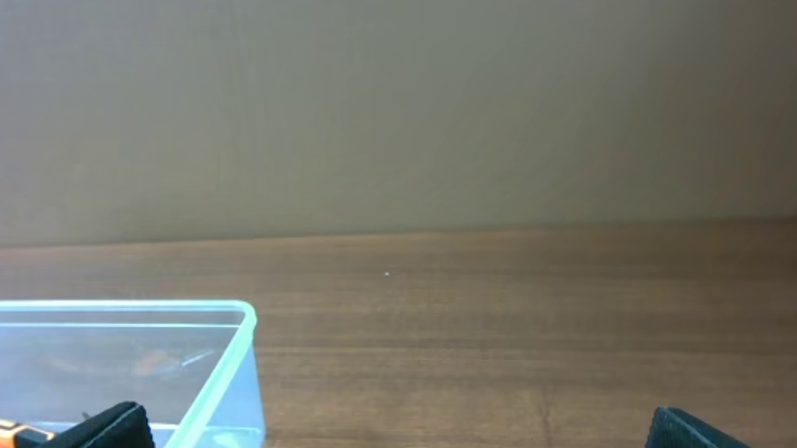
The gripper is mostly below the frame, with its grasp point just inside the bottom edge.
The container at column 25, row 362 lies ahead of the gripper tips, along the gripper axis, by 20.7 cm.
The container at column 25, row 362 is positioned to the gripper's left.
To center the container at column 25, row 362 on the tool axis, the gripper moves 25.8 cm left and 14.6 cm down.
